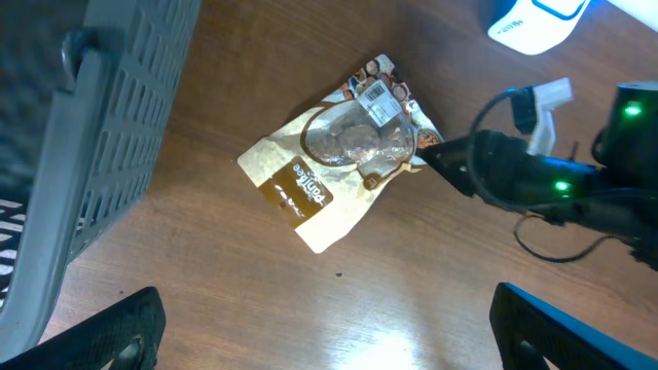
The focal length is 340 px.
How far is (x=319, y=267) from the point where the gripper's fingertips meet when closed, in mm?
360

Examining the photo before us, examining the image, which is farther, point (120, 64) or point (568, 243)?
point (568, 243)

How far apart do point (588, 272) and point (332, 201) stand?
1.493 feet

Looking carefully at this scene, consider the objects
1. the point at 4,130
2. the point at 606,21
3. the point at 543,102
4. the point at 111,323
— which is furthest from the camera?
the point at 606,21

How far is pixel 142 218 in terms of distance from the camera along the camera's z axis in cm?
39.7

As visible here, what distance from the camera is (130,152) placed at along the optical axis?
25.3 centimetres

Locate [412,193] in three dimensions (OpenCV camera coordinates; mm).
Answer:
(114, 11, 464)

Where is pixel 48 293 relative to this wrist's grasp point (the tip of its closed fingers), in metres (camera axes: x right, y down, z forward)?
(-0.132, 0.017, 0.060)

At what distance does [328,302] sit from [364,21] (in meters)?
0.376

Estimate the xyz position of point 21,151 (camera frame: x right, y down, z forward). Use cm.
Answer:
(-33.5, -3.7, 35.7)

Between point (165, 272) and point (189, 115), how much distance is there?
0.194 m

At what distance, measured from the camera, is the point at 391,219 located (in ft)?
1.512

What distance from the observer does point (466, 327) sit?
50.1 cm

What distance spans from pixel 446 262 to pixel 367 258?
12.1cm

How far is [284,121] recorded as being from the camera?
421 mm

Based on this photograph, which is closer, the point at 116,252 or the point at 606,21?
the point at 116,252

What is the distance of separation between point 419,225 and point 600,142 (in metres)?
0.237

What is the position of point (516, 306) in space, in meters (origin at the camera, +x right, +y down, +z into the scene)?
(0.047, 0.030, 0.083)

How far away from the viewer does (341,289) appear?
456 mm

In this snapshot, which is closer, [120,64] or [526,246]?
[120,64]

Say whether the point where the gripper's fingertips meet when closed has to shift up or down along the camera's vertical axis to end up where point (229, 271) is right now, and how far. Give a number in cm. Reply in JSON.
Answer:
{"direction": "down", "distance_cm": 7.5}

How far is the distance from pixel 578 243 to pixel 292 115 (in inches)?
19.41

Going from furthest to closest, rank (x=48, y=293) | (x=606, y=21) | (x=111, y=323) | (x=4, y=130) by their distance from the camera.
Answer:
(x=606, y=21)
(x=4, y=130)
(x=48, y=293)
(x=111, y=323)

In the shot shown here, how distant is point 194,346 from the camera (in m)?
0.423

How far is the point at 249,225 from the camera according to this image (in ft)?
1.389

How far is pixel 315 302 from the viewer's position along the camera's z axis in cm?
45.0

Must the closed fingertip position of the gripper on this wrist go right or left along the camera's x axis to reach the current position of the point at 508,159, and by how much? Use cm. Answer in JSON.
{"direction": "right", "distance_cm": 16.5}
